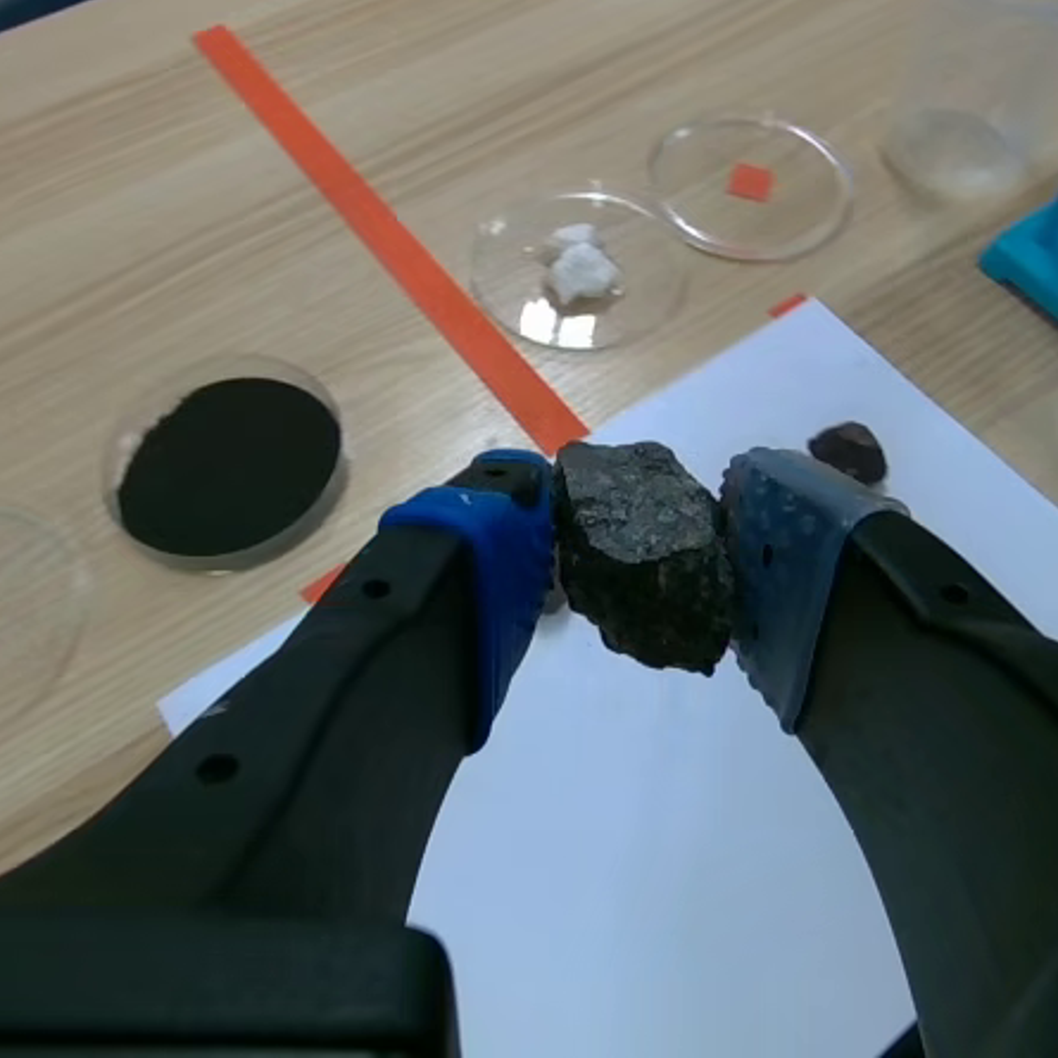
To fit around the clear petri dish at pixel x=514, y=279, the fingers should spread 9 centimeters.
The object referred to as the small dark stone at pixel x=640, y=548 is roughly 4 centimeters long.
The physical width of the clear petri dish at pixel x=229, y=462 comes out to 9 centimeters.
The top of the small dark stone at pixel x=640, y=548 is 17 centimeters above the table.
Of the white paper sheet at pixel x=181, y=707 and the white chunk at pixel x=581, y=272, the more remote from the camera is the white chunk.
